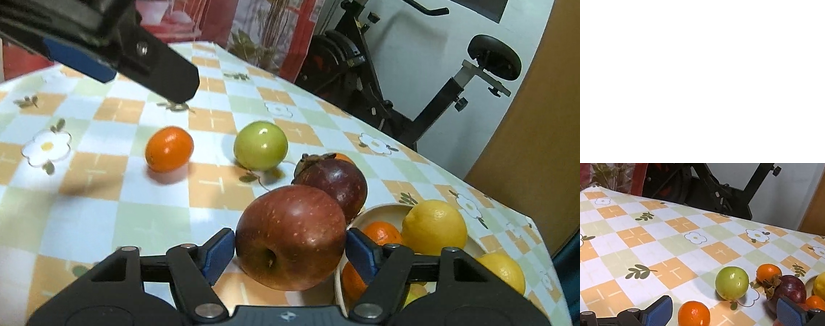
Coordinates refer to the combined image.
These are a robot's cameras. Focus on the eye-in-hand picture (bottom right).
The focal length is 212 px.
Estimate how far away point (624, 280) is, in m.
0.267
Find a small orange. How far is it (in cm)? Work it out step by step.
Pixel: (694, 318)
Edge pixels: (677, 320), (710, 320)
Size in the image = 710 − 677 = 33 px
Real size ≈ 3.6 cm
Depth = focal length × real size / size in the image = 212 × 3.6 / 33 = 23.1 cm
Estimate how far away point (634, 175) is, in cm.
102.1
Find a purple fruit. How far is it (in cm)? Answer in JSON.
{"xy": [790, 289], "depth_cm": 26.4}
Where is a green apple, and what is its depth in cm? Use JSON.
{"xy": [731, 287], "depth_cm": 27.2}
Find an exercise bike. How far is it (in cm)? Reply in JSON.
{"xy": [702, 168], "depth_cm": 109.3}
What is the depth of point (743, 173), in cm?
130.6
